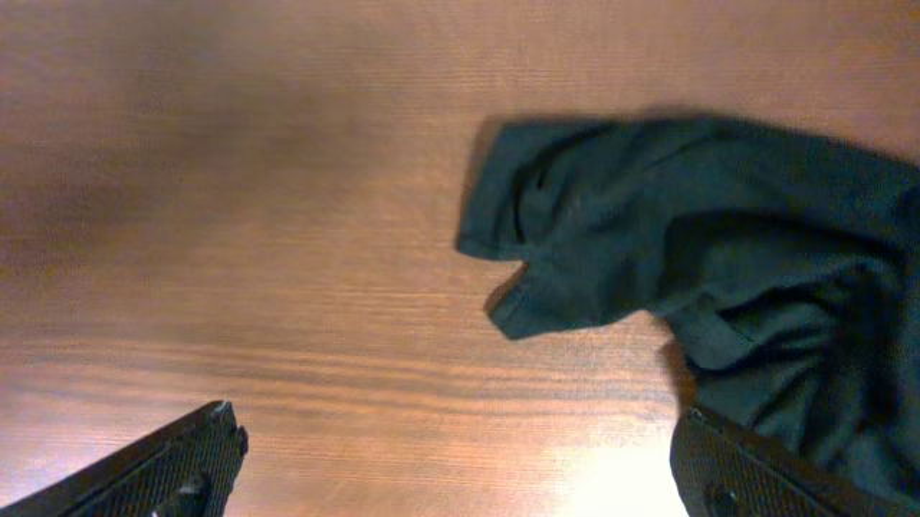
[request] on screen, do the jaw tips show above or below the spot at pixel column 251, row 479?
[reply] Above.
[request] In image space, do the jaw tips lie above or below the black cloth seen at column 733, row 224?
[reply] Below.
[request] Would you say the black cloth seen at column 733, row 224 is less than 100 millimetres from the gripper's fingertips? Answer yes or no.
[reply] No.
